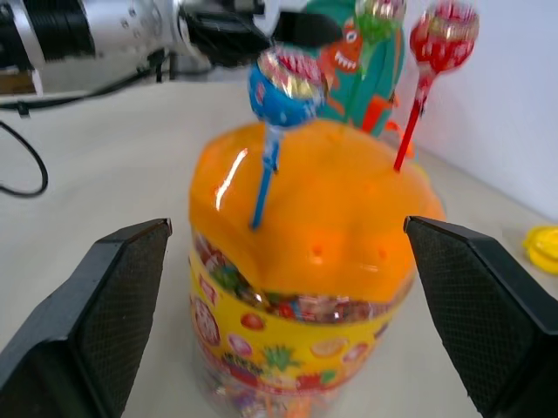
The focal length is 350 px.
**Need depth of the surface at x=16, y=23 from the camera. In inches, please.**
10.8

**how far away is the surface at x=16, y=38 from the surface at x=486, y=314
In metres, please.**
0.365

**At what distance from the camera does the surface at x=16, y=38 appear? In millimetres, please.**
280

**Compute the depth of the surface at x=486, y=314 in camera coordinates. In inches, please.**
2.6

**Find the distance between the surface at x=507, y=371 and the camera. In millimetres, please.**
61

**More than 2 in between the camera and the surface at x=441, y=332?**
yes

